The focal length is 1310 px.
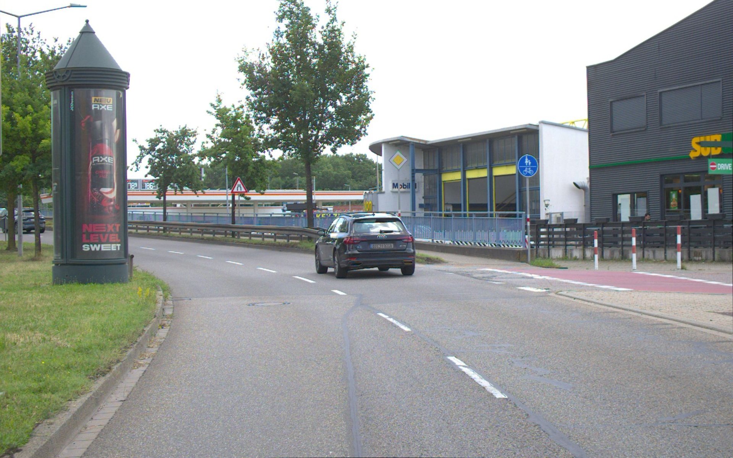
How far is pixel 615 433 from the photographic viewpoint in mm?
9062

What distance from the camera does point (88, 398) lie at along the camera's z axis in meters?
9.98

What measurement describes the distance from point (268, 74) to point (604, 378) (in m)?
39.6

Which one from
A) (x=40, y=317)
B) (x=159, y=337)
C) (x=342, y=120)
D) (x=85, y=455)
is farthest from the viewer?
(x=342, y=120)

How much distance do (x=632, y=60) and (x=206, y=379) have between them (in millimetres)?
38170

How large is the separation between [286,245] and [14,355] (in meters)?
41.1

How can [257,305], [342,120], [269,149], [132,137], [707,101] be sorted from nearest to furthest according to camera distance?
[257,305] < [132,137] < [707,101] < [342,120] < [269,149]

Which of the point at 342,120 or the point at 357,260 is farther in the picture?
the point at 342,120

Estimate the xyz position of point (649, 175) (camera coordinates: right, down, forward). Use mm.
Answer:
(10408, -1769, 47666)

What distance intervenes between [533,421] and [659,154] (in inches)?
1520

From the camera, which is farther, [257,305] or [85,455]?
[257,305]

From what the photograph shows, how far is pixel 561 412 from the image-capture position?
10.1m

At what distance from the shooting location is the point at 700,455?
8106 millimetres

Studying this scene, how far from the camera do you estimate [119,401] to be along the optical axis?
35.7ft

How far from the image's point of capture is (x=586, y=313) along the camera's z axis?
19.2 meters

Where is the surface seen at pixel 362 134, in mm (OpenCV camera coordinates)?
(-51, -3307, 48735)

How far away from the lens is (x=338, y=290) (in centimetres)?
2712

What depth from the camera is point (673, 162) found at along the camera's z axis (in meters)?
45.9

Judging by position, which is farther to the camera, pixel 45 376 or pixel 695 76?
pixel 695 76

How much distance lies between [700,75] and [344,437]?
37.7 m

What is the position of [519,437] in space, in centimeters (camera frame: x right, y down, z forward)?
(106, 144, 891)

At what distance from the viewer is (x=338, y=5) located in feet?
159

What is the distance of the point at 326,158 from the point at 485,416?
3954 cm
